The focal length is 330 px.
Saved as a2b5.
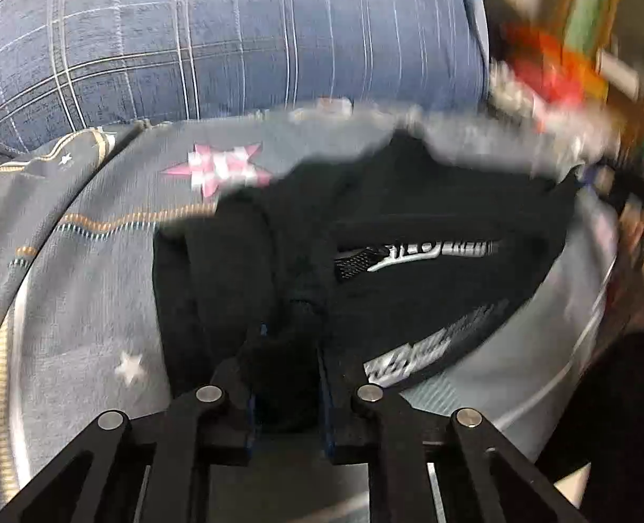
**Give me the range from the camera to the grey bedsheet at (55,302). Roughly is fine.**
5 inches

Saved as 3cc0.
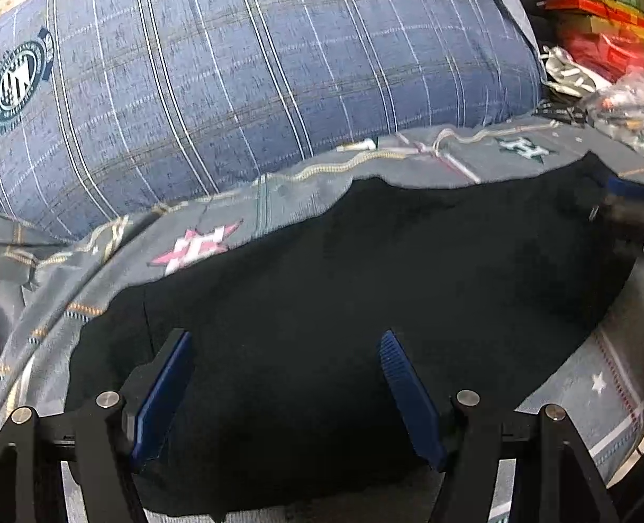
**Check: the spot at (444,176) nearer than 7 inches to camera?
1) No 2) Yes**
1

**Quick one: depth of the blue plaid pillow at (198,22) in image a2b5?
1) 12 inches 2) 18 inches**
1

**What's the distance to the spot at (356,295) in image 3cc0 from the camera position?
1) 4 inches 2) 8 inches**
2

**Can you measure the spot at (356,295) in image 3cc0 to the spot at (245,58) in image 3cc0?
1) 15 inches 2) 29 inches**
1

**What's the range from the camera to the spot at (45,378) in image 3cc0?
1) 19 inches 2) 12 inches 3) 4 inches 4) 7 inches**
4

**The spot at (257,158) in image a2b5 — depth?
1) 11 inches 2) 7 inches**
1

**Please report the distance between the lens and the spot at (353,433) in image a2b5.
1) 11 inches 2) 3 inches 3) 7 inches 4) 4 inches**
2

